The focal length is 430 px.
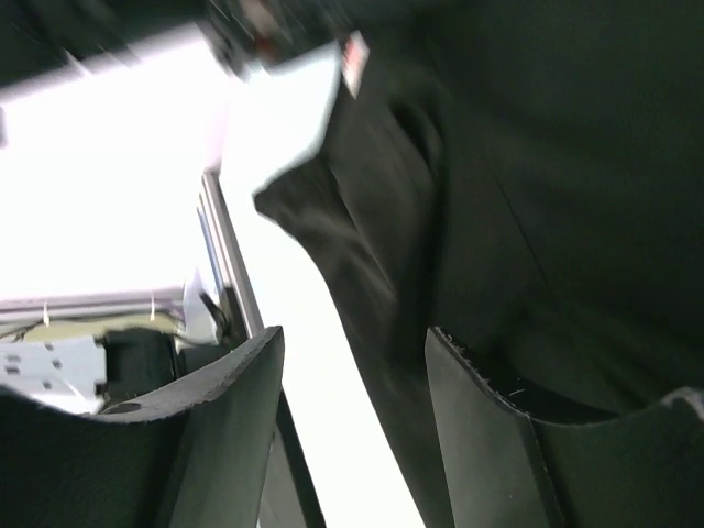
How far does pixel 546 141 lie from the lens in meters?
0.17

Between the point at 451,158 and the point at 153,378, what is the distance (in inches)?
13.11

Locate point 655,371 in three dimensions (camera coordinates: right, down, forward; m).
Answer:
(0.101, 0.040, 0.141)

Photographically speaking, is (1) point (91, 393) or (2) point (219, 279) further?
(2) point (219, 279)

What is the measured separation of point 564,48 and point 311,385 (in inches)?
11.94

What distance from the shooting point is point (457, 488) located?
10.6 cm

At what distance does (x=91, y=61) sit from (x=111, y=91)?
419 mm

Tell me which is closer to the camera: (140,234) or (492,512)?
(492,512)

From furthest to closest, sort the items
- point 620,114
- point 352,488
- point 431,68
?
point 352,488, point 431,68, point 620,114

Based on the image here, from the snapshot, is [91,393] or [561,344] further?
[91,393]

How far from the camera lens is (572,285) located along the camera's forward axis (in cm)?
16.6

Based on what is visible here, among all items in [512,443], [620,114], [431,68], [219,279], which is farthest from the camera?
[219,279]

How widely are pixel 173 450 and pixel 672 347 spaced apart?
0.15 m

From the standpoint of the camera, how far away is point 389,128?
22.6 centimetres

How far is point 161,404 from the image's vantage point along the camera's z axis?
67 millimetres

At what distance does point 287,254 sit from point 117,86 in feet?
1.07

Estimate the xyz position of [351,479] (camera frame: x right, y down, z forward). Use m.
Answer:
(-0.006, 0.169, 0.315)

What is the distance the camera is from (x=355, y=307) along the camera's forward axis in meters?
0.27

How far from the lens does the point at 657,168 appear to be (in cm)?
13.9

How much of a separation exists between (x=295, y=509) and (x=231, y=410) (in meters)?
0.36

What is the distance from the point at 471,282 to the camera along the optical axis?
20.7 cm

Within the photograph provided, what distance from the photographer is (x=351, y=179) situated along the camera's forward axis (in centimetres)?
24.8

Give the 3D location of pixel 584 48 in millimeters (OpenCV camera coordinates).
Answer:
(84, -76, 157)
